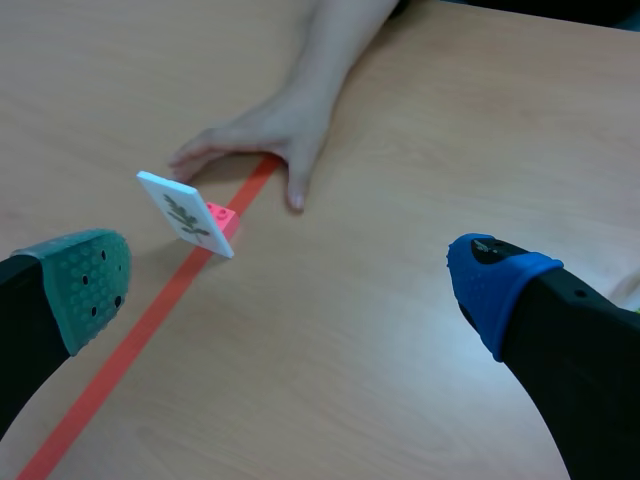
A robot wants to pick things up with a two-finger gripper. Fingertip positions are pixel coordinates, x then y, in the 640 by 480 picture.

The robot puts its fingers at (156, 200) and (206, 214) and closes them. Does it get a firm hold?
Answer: No

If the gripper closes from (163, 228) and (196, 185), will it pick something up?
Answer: Yes

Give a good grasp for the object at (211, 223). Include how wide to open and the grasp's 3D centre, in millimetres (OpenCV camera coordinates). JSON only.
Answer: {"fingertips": [[143, 196], [221, 218]], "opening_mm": 75, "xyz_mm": [-117, -25, 314]}

